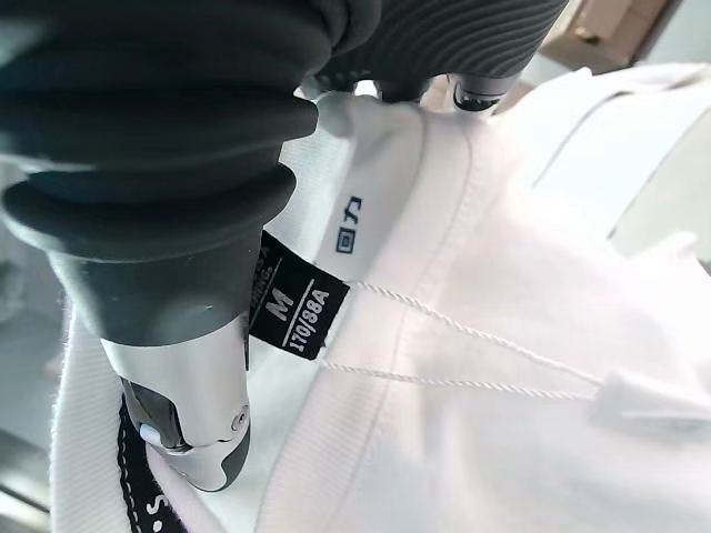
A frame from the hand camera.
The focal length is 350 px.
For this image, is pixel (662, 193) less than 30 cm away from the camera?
no
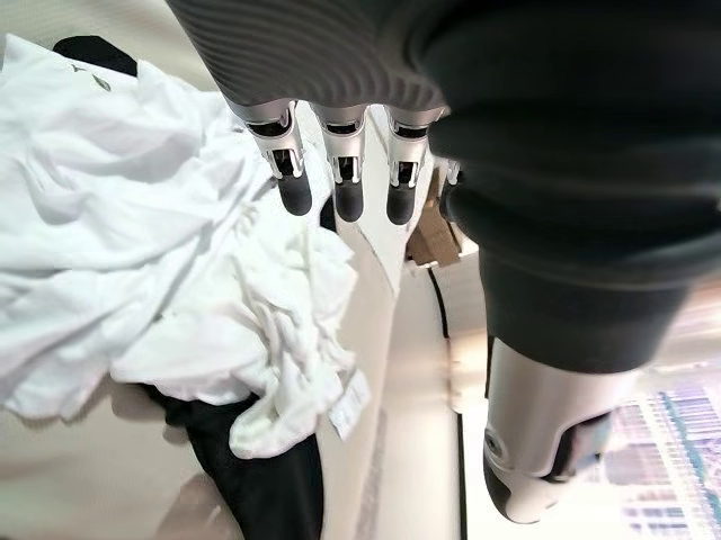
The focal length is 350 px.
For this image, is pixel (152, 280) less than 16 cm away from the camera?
no
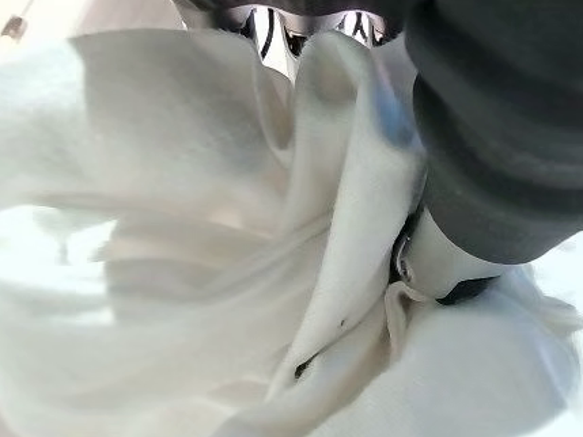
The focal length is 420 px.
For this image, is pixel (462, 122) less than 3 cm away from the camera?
no
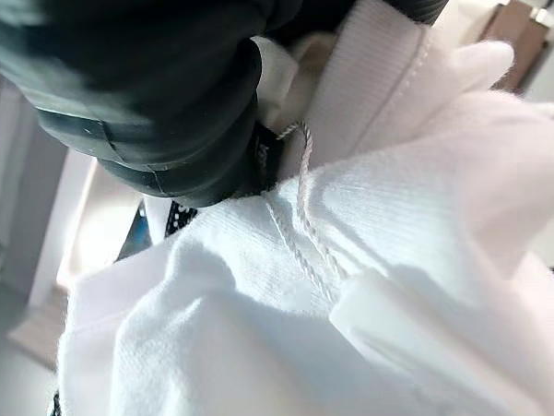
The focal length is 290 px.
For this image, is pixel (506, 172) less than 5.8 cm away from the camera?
no
